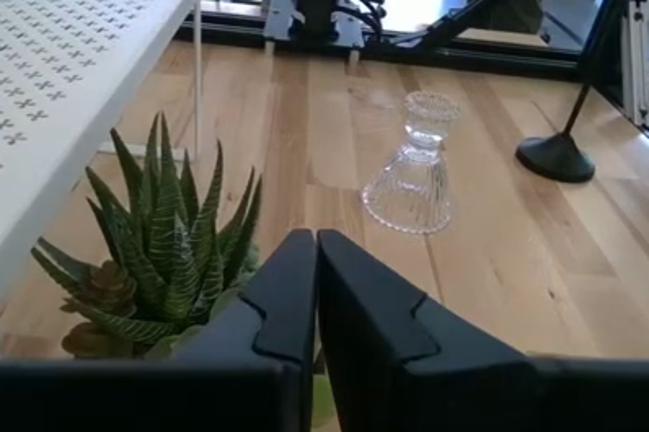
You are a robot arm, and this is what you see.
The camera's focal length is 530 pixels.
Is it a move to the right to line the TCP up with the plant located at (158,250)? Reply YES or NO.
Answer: NO
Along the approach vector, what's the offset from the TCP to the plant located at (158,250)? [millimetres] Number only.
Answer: 94
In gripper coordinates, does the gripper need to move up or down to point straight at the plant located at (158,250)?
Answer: down
